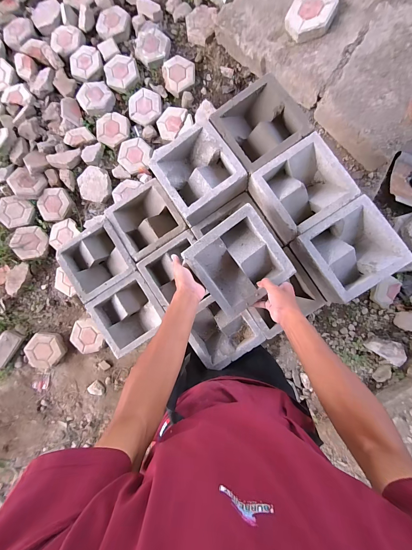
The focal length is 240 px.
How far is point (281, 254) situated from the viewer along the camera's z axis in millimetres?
571

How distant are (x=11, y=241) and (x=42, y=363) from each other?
734 mm

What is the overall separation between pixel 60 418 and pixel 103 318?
1.096 metres

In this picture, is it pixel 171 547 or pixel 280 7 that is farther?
pixel 280 7

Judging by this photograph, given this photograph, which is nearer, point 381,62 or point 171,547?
point 171,547

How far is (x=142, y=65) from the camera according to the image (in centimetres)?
151.4

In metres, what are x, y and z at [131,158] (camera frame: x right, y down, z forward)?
(-0.454, -0.708, 1.484)

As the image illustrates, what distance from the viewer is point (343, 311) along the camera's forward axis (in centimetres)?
131.7

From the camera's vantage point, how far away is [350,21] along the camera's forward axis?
1.088m

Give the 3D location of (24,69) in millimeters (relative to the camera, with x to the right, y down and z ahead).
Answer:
(-1183, -1334, 1584)

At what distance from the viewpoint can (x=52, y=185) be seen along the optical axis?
151.2cm

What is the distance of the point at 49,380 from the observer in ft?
4.696

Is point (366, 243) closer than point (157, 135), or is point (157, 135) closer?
point (366, 243)

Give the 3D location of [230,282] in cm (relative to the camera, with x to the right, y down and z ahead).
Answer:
(6.3, 1.9, 62.8)

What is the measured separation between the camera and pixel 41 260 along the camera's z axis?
145.8 centimetres

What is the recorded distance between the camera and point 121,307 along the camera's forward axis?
74.8cm

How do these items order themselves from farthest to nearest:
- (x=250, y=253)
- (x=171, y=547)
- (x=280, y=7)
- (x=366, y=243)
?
(x=280, y=7)
(x=366, y=243)
(x=250, y=253)
(x=171, y=547)

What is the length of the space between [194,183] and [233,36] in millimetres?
1199

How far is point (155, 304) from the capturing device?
0.752 meters

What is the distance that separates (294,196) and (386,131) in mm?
833

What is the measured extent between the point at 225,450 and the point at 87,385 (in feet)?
4.818

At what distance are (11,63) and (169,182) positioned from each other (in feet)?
6.210

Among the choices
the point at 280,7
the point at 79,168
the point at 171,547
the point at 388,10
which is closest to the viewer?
the point at 171,547
